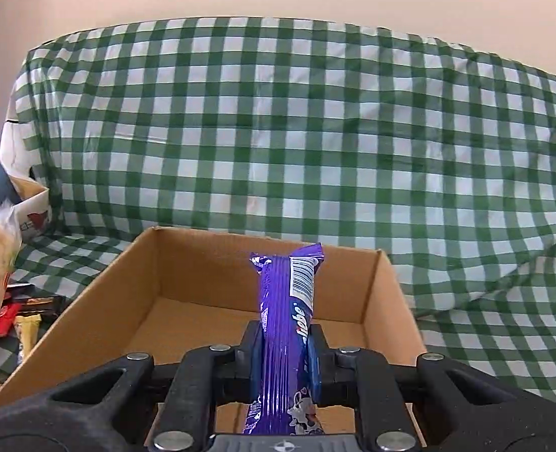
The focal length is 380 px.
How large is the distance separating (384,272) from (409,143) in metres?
0.314

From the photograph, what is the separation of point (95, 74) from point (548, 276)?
0.956m

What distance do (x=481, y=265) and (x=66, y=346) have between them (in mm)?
607

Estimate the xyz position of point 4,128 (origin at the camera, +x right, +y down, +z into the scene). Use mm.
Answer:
(-534, -199, 577)

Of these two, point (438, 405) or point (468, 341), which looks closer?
point (438, 405)

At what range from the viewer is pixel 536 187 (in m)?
0.605

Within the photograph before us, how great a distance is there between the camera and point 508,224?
593mm

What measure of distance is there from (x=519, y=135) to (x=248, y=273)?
0.571 metres

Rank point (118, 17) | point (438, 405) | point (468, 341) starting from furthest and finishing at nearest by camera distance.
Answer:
point (118, 17), point (468, 341), point (438, 405)

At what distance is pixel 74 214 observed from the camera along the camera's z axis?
2.119 ft

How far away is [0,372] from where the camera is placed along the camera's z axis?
32.3 centimetres

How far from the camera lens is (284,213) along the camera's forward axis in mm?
629

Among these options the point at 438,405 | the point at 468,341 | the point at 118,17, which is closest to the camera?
the point at 438,405

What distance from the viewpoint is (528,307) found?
574 mm

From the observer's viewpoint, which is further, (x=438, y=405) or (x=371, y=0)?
(x=371, y=0)

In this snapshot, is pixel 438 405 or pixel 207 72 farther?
pixel 207 72

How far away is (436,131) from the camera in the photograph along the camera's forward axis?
2.005 feet

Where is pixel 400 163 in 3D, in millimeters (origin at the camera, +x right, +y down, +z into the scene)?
(211, -109, 620)

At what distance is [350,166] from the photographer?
626mm

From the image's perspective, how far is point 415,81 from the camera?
0.599 meters

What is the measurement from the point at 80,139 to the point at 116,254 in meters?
0.230

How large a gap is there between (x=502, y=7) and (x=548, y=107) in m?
0.238

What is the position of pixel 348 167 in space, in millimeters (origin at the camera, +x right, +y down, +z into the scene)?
(118, -101, 627)
